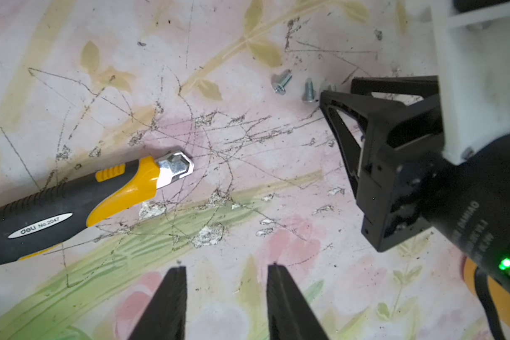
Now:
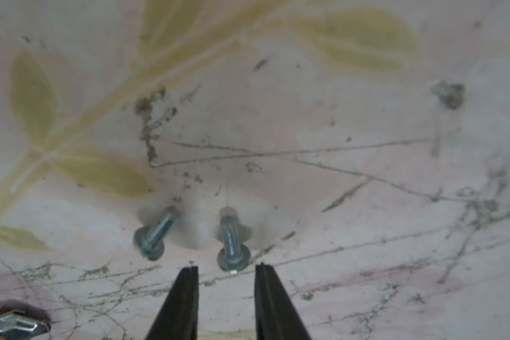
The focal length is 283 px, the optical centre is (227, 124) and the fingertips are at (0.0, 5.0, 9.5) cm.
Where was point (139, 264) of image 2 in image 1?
[261, 114]
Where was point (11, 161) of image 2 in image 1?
[231, 41]
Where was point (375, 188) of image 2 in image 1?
[358, 73]
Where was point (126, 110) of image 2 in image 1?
[284, 23]
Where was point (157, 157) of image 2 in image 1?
[288, 47]
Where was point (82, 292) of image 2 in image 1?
[222, 138]
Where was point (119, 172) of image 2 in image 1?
[272, 52]
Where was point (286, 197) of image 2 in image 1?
[329, 74]
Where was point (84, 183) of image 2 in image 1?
[255, 57]
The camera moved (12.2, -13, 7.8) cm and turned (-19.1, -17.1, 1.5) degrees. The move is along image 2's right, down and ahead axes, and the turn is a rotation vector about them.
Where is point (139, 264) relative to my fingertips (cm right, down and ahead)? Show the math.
In image 1: (261, 114)
Lens distortion: small
Corrected for the turn = (261, 114) rotated by (19.1, 17.1, -1.5) degrees = (358, 6)
Shift in y = 6 − 264 = -258 px
Pixels from centre = 6 − 124 = -118 px
Depth = (focal length × move down − pixels from centre × move ahead) ÷ shift = (283 × (-13) − (-118) × 7.8) ÷ (-258) = (-3679 − (-920.4)) ÷ (-258) = -2758.6 ÷ (-258) = 10.7 cm
Right of the camera ≈ -3.3 cm
Down from the camera ≈ 5.0 cm
Offset = (right, down, depth) − fingertips = (-3.3, 5.0, 10.7) − (0.0, 5.0, 9.5) = (-3.3, 0.0, 1.2) cm
Between the fingers? maybe
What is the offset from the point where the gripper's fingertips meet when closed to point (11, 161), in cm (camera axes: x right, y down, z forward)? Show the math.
In image 1: (231, 41)
Lens distortion: small
Corrected for the turn = (231, 41) rotated by (19.1, 17.1, -1.5) degrees = (324, -88)
Shift in x = 324 − 11 = 313 px
Pixels from centre = 324 − 227 = 97 px
Depth = (focal length × move right − pixels from centre × move ahead) ÷ shift = (283 × 12.2 − 97 × 7.8) ÷ 313 = (3452.6 − 756.6) ÷ 313 = 2696 ÷ 313 = 8.6 cm
Right of the camera = (x − centre x) × depth ÷ focal length = (11 − 227) × 8.6 ÷ 283 = -6.6 cm
Down from the camera = (y − centre y) × depth ÷ focal length = (161 − 124) × 8.6 ÷ 283 = 1.1 cm
Offset = (right, down, depth) − fingertips = (-6.6, 1.1, 8.6) − (0.0, 5.0, 9.5) = (-6.6, -3.9, -0.9) cm
Between the fingers? no
